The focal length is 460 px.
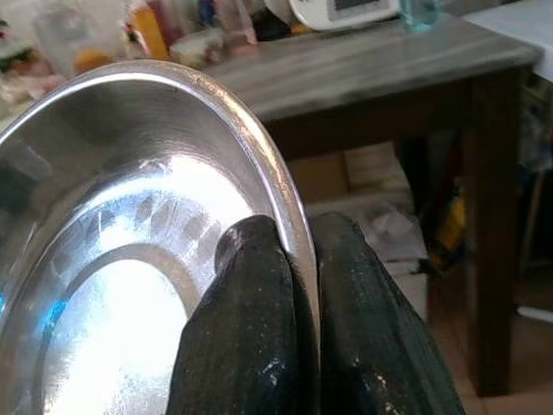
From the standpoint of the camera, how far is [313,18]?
0.887 meters

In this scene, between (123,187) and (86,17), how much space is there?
120.7 centimetres

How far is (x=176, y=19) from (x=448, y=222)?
2.618 feet

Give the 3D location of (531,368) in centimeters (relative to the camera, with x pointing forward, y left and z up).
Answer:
(94.2, -51.8, -32.8)

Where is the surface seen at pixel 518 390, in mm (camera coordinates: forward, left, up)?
(913, -478, -362)

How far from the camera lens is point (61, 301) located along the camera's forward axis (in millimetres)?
165

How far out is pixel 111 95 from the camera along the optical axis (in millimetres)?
137

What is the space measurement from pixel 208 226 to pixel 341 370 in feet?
0.270

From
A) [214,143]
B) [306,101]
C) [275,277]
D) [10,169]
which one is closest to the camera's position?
[275,277]

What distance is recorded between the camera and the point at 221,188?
0.135m

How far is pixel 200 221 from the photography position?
13.9 cm

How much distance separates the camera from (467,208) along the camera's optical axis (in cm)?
71.5

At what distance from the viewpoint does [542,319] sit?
994mm

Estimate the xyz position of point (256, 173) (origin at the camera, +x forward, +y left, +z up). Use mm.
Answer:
(97, 4, 7)

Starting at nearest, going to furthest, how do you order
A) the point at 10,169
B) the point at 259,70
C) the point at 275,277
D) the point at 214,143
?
the point at 275,277, the point at 214,143, the point at 10,169, the point at 259,70

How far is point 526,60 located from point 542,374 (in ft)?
2.243

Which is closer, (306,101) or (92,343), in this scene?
(92,343)

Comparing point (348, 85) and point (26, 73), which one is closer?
point (348, 85)

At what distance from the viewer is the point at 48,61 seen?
1179 millimetres

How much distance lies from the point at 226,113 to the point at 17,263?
0.388 ft

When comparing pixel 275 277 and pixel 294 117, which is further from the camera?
pixel 294 117

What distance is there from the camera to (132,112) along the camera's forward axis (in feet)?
0.462
